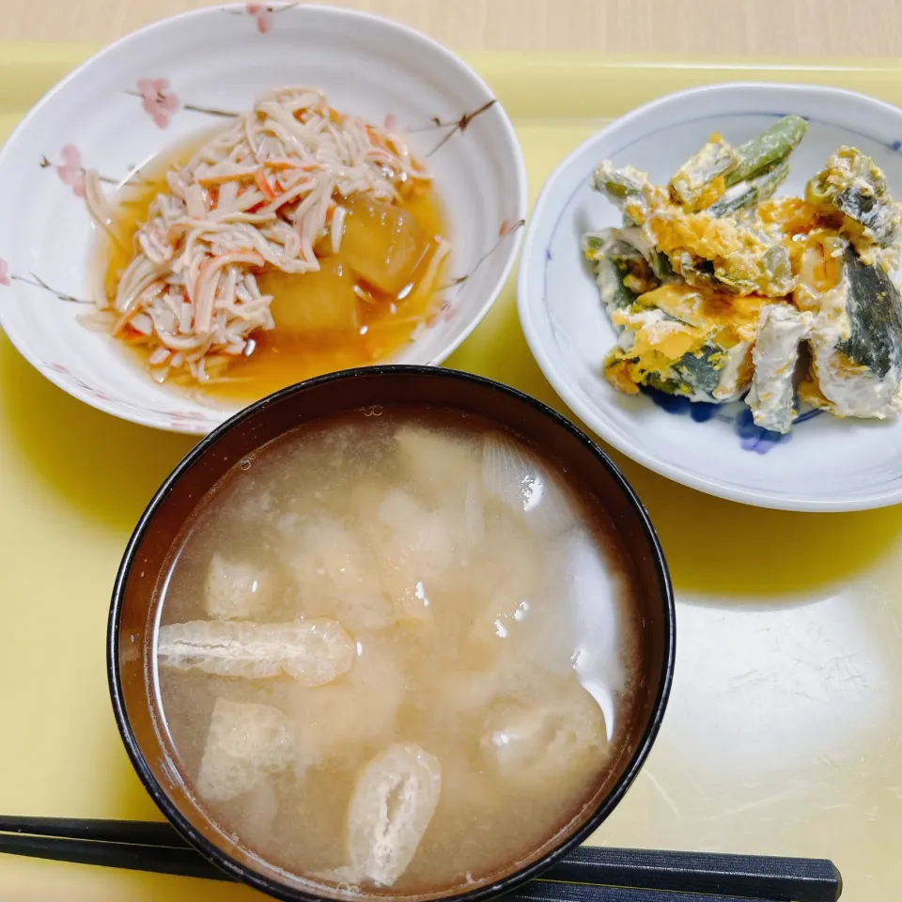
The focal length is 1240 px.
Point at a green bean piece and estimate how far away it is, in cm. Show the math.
Pixel: (768, 148)
Opposite edges: (726, 181), (803, 119)
Span in the image = sqrt((803 - 726)^2 + (181 - 119)^2) = 99 px
Actual span ≈ 2.4 cm
Distance = focal length * actual span / span in the image = 1240 * 2.4 / 99 = 30.1 cm
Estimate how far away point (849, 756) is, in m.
0.281
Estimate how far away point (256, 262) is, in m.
0.321
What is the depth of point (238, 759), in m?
0.243
